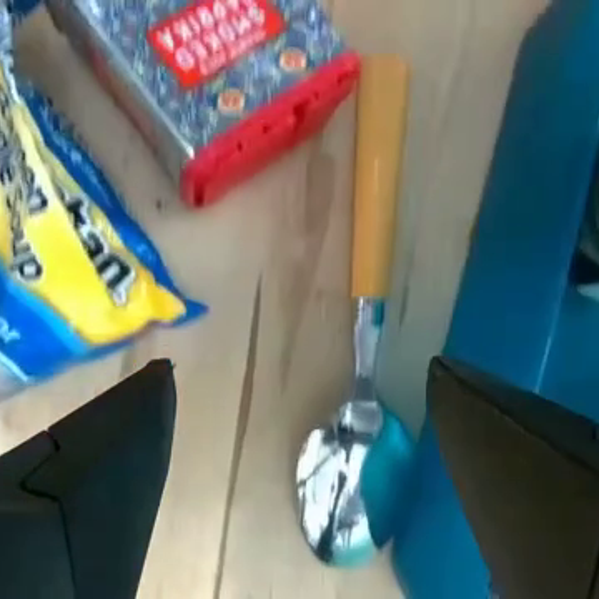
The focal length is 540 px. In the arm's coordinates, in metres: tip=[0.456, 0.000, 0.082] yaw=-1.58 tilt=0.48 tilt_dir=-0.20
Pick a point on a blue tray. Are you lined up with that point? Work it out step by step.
Blue tray: at (583, 350)
Going straight down, the gripper lands at: (267, 376)
Offset right in the picture ≈ 0.127 m
Offset up in the picture ≈ 0.010 m
Picture right, in the arm's axes = (cos(yaw), sin(yaw)) = (cos(-1.58), sin(-1.58)) = (-0.009, -1.000)
Picture up, in the arm's axes = (-sin(yaw), cos(yaw)) = (1.000, -0.009)
Move = offset right × picture right + offset up × picture up = 0.127 × (-0.009, -1.000) + 0.010 × (1.000, -0.009) = (0.009, -0.127) m
Goal = tip + move = (0.456, 0.000) + (0.009, -0.127) = (0.465, -0.127) m
Distance to move = √(0.009² + (-0.127)²) = 0.127 m
Lined up (within 0.02 m)? 0.127 ≥ 0.02, so no
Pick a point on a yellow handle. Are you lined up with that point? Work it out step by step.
Yellow handle: at (386, 72)
Going straight down, the gripper lands at: (267, 376)
Offset right in the picture ≈ 0.044 m
Offset up in the picture ≈ 0.114 m
Picture right, in the arm's axes = (cos(yaw), sin(yaw)) = (cos(-1.58), sin(-1.58)) = (-0.009, -1.000)
Picture up, in the arm's axes = (-sin(yaw), cos(yaw)) = (1.000, -0.009)
Move = offset right × picture right + offset up × picture up = 0.044 × (-0.009, -1.000) + 0.114 × (1.000, -0.009) = (0.114, -0.045) m
Goal = tip + move = (0.456, 0.000) + (0.114, -0.045) = (0.570, -0.045) m
Distance to move = √(0.114² + (-0.045)²) = 0.123 m
Lined up (within 0.02 m)? 0.123 ≥ 0.02, so no
